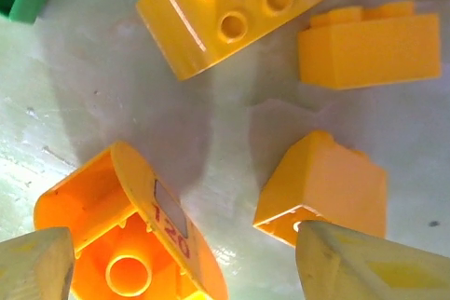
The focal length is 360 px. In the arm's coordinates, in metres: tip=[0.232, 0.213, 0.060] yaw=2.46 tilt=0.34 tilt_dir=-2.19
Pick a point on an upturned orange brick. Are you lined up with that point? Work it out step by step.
Upturned orange brick: pixel (129, 249)
Going straight down, the gripper lands at: (186, 180)
Offset right in the image: about -0.016 m
Offset up in the image: about -0.008 m
Image right, in the arm's axes = (cos(yaw), sin(yaw)) = (cos(2.46), sin(2.46)) = (-0.777, 0.630)
Image up, in the arm's axes = (-sin(yaw), cos(yaw)) = (-0.630, -0.777)
Move = offset right * image right + offset up * image up = -0.016 * (-0.777, 0.630) + (-0.008) * (-0.630, -0.777) = (0.017, -0.004) m
New position = tip + move = (0.232, 0.213) + (0.017, -0.004) = (0.249, 0.209) m
Distance to move = sqrt(0.017^2 + (-0.004)^2) = 0.017 m
Lined up (within 0.02 m)? 0.017 < 0.02, so yes
